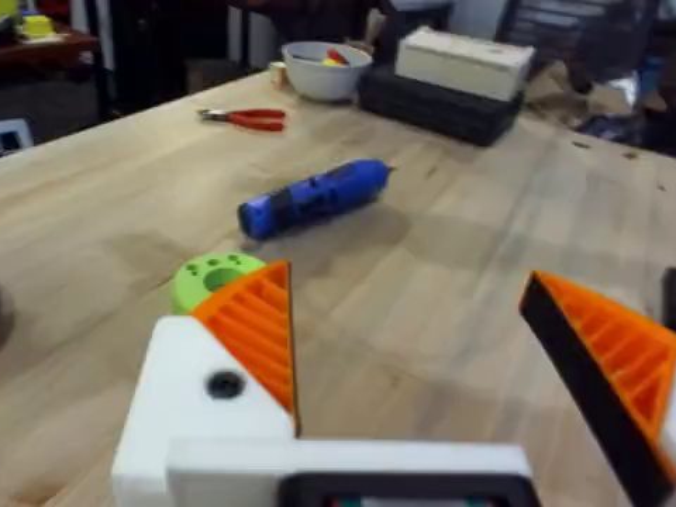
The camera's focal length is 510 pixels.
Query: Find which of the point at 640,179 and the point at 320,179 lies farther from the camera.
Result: The point at 640,179
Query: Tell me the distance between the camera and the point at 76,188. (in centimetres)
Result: ~55.0 centimeters
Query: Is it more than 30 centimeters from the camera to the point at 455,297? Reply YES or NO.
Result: YES
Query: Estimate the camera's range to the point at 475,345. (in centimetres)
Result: ~43.4 centimeters
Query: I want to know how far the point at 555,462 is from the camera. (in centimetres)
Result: ~35.2 centimeters
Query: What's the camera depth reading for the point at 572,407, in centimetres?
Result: ~39.5 centimeters
